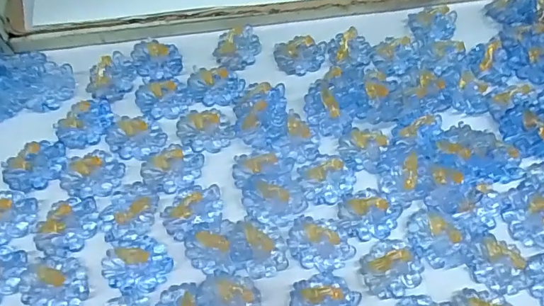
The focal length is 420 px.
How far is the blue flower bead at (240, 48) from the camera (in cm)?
30.0
